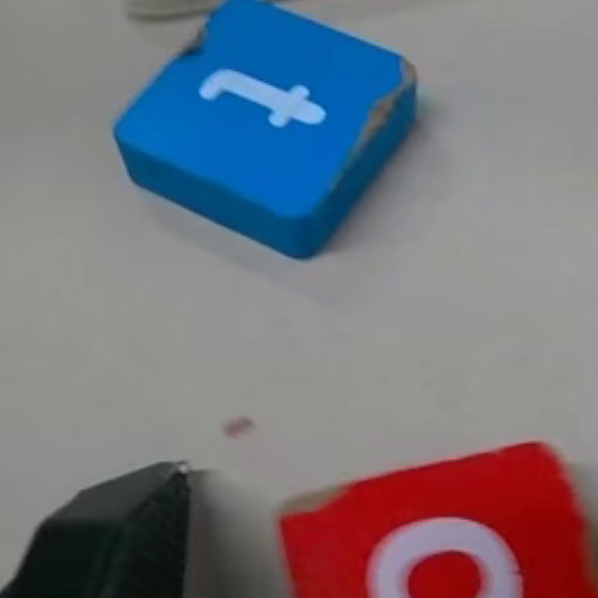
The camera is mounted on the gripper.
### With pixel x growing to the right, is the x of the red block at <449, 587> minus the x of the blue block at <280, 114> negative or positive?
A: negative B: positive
B

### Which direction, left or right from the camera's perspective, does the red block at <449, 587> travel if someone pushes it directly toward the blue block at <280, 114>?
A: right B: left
B

